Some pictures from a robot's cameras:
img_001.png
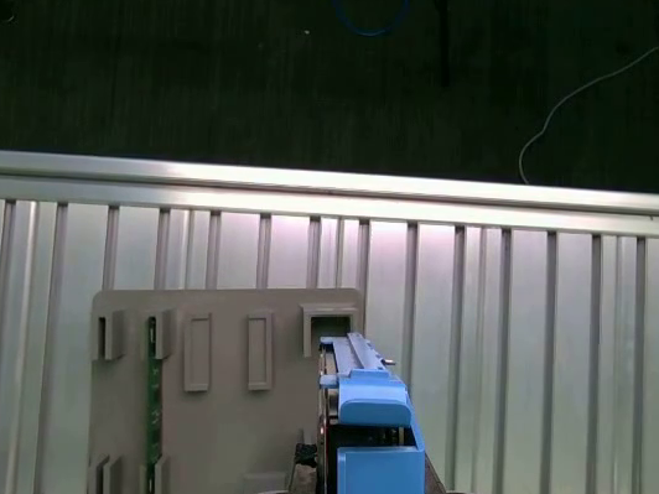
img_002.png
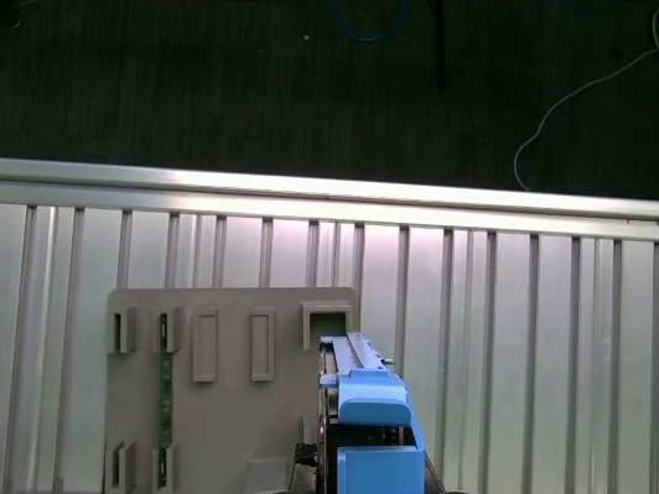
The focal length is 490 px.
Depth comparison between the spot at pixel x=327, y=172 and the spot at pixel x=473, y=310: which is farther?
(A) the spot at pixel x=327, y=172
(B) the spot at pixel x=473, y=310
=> A
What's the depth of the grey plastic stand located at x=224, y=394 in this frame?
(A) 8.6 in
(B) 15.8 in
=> B
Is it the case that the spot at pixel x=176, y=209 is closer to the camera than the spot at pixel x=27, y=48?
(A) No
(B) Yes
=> B
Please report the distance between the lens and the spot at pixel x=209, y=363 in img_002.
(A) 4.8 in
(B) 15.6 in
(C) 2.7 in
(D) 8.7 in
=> B
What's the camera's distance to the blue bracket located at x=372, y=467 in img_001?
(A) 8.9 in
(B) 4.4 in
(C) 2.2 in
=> B
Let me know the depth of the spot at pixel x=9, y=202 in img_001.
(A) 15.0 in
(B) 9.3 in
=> A
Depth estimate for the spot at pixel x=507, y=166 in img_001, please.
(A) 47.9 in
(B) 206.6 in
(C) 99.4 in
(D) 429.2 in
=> A
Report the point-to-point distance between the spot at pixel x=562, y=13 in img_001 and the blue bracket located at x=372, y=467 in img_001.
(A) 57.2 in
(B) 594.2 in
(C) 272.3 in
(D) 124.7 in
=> A
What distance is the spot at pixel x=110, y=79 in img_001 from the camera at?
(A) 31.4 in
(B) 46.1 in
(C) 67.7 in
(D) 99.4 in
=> B
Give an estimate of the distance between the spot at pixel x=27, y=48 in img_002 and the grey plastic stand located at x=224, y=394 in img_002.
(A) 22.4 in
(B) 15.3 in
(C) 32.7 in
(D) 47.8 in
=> D
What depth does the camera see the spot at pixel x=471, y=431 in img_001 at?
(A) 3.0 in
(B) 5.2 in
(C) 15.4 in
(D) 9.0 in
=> C
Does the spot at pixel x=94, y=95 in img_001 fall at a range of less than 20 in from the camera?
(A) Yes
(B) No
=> B
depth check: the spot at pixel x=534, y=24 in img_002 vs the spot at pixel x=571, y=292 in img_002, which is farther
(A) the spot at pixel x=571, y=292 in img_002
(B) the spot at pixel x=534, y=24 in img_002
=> B
